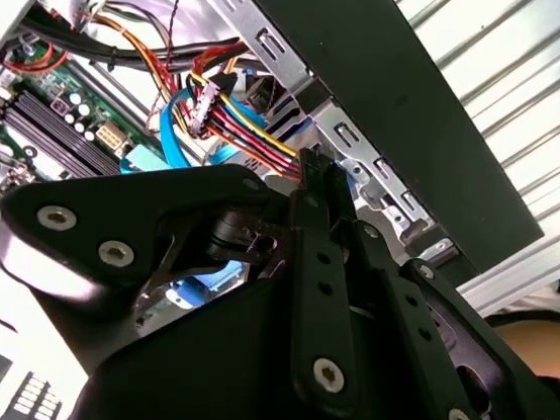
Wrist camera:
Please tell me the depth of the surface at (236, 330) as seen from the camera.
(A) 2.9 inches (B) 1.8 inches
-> (A)
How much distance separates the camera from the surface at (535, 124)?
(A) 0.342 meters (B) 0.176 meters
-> (A)
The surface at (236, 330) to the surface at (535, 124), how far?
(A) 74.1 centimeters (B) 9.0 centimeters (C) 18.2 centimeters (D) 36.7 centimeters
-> (D)
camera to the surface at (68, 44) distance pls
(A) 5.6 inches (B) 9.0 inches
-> (B)
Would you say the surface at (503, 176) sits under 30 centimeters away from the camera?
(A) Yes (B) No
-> (A)
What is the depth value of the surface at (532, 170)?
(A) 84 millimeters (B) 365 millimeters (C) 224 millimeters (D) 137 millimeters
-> (B)
